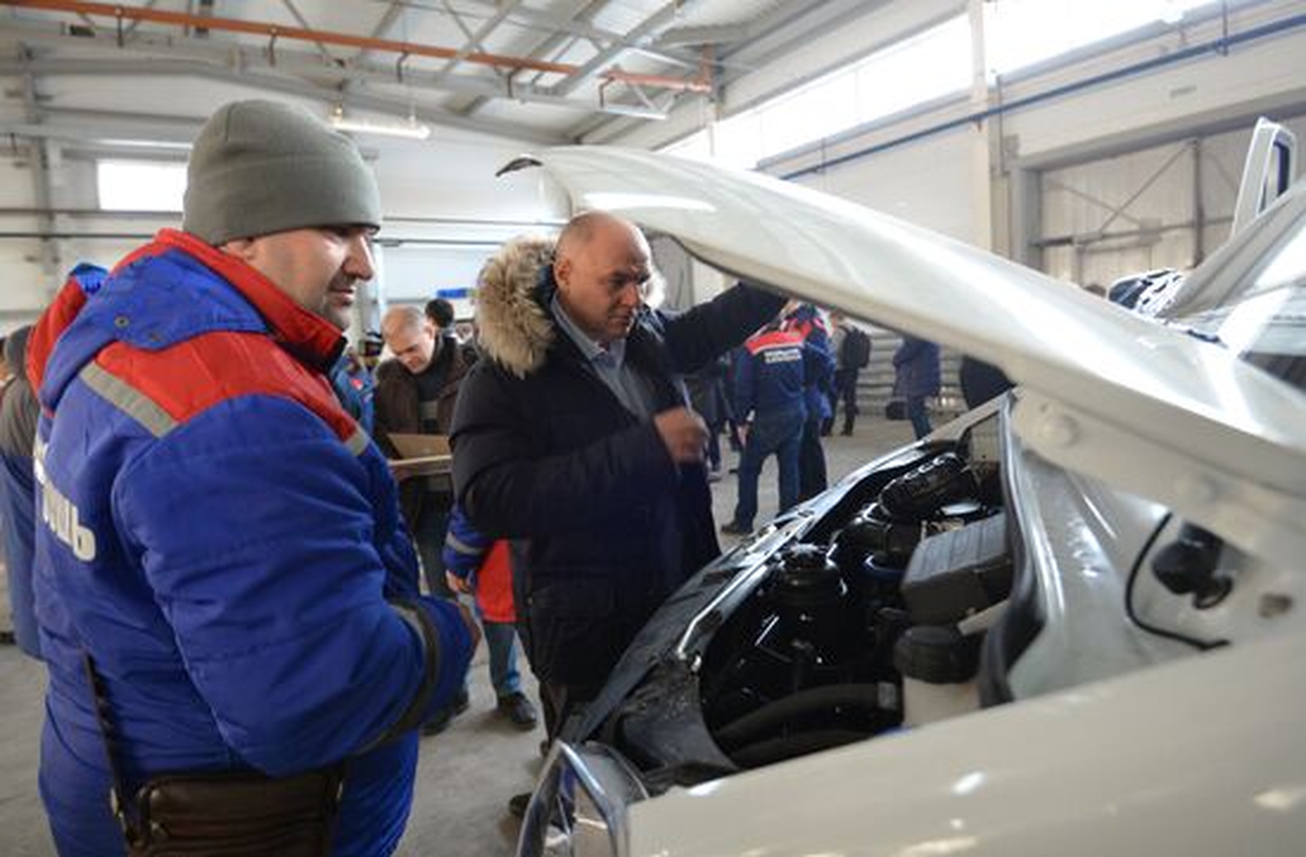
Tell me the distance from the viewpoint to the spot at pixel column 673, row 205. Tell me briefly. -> Its depth is about 115.3cm.
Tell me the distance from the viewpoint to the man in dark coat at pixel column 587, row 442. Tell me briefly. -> Its depth is about 210.5cm.
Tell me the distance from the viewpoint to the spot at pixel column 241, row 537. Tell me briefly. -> Its depth is about 117.4cm.
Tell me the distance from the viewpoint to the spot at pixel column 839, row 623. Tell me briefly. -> Its depth is about 187.3cm.
